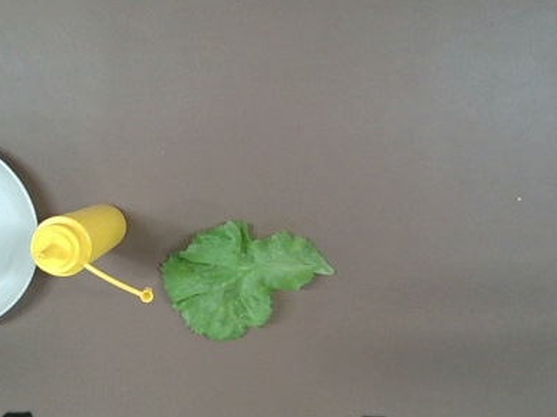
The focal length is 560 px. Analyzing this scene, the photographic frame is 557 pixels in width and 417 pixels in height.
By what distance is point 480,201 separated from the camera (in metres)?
0.573

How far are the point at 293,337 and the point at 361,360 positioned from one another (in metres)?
0.075

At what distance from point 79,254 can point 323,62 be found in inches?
11.71

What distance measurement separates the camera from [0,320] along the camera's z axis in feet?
1.846

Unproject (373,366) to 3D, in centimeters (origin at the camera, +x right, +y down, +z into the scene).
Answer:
(9.9, 16.6, 58.5)

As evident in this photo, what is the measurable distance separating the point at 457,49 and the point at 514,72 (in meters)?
0.061

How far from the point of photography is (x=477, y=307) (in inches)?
22.98

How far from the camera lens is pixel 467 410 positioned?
1.952 ft

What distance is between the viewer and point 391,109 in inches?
22.00

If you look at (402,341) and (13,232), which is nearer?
(13,232)

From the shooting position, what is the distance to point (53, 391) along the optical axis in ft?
1.881

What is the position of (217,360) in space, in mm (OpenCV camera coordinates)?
(-65, 160, 577)

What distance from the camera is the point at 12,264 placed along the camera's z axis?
1.797 feet

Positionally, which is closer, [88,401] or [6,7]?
[6,7]

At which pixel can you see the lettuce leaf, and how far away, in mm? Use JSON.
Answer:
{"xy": [239, 277], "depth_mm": 556}

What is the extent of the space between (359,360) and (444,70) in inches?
11.99

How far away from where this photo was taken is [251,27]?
54.4cm
